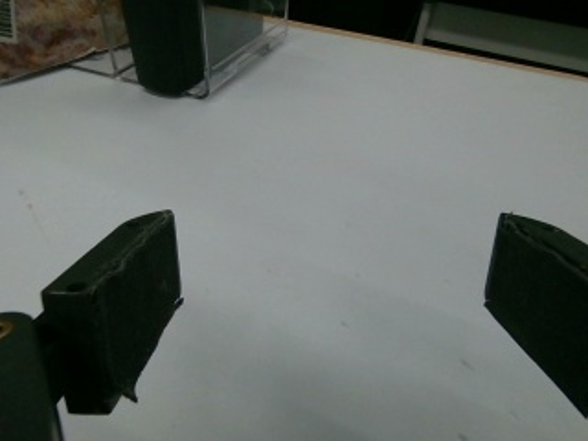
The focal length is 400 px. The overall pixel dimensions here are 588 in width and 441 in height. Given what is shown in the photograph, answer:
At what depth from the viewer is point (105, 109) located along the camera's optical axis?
10.67 inches

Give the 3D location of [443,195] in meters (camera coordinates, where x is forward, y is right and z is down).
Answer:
(0.221, 0.083, -0.014)

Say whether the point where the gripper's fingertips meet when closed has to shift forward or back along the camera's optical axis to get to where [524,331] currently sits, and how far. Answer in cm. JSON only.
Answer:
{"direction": "back", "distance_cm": 2.5}

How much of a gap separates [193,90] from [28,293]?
18.1cm

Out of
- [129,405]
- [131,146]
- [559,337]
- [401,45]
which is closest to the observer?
[559,337]

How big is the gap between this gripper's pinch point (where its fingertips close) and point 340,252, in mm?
75

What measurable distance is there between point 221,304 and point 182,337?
0.020m

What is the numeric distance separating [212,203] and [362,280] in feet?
0.284

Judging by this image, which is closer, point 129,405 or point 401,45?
point 129,405

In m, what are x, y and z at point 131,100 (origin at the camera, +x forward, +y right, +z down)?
(0.283, -0.115, -0.085)

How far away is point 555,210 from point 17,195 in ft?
0.936

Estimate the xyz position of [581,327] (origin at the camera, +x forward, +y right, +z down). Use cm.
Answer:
(7.2, 5.3, 2.0)

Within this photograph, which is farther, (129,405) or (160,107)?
(160,107)

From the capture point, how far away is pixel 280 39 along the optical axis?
1.234ft

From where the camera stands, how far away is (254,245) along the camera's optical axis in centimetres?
18.7

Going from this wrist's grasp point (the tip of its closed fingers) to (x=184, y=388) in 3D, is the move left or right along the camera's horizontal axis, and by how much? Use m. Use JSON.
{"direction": "left", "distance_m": 0.048}

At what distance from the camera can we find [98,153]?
23.3 centimetres

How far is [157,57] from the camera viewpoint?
0.269 metres

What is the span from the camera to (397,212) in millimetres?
208

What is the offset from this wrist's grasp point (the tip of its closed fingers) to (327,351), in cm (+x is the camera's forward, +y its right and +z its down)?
(3.7, 0.2, 4.1)

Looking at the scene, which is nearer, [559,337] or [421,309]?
[559,337]

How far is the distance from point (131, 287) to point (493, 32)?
189.3 cm

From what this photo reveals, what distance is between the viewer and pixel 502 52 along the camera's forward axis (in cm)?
162.0

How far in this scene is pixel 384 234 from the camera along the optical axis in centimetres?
19.6

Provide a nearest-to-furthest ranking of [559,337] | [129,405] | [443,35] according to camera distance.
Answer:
[559,337] → [129,405] → [443,35]

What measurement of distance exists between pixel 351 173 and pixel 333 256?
0.218 feet

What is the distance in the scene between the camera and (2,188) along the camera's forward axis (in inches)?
8.16
